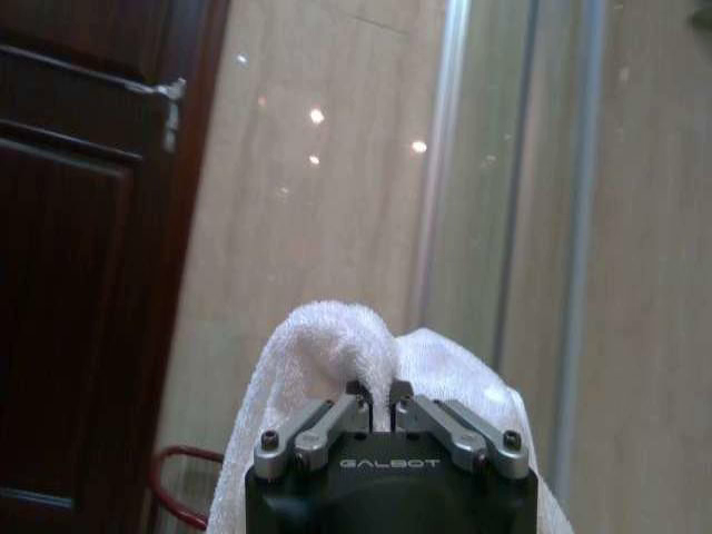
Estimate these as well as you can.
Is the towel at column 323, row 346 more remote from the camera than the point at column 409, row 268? no
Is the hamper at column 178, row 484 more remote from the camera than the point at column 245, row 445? yes
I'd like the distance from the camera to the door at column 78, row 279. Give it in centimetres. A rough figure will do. It's 84 centimetres away.
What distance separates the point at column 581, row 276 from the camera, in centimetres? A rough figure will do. Estimated at 87 centimetres.
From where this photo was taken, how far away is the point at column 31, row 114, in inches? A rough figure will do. The camera is 34 inches from the point at column 31, row 114.
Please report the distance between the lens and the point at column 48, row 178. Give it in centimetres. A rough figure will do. 85 centimetres from the camera.
